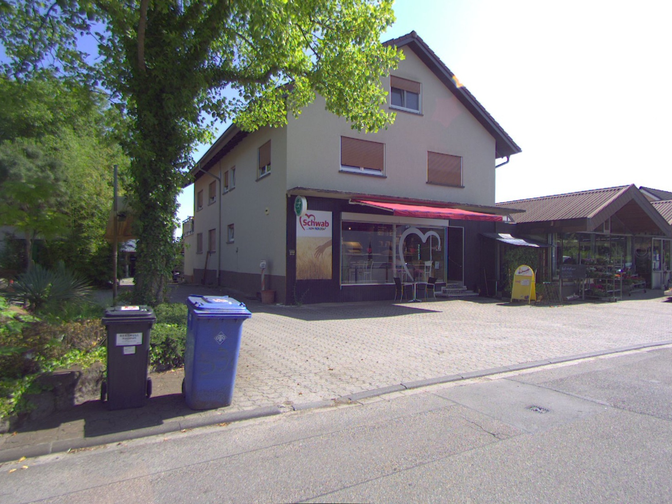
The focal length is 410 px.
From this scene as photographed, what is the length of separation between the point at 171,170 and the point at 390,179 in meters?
10.00

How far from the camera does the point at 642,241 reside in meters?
25.7

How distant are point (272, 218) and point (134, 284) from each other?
25.7 ft

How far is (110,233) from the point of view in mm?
7514

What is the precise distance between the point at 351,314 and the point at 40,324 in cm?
790

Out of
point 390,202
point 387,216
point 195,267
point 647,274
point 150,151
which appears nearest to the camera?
point 150,151

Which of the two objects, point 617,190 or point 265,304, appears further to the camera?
point 617,190

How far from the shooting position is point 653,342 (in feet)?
27.3

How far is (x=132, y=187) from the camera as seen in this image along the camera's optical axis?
713cm

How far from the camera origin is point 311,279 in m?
14.1

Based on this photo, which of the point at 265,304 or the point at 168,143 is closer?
the point at 168,143

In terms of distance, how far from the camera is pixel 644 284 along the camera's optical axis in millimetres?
21536

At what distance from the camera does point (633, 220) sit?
65.9 feet

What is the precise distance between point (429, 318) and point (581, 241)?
49.9 ft

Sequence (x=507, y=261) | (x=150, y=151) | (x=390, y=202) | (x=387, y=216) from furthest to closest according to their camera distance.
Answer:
(x=507, y=261) > (x=387, y=216) > (x=390, y=202) > (x=150, y=151)

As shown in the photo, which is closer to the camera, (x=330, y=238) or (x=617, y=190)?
(x=330, y=238)

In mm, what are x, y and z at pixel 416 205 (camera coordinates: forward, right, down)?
(14368, 2769, -1542)

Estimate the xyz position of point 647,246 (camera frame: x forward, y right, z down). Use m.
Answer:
(25.04, 18.49, -0.33)

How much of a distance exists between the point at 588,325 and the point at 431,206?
249 inches

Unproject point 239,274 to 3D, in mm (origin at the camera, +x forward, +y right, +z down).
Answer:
(17905, -4218, 944)

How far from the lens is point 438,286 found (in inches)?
666

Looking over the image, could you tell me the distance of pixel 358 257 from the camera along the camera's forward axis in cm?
1860

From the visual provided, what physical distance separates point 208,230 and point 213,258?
249 centimetres
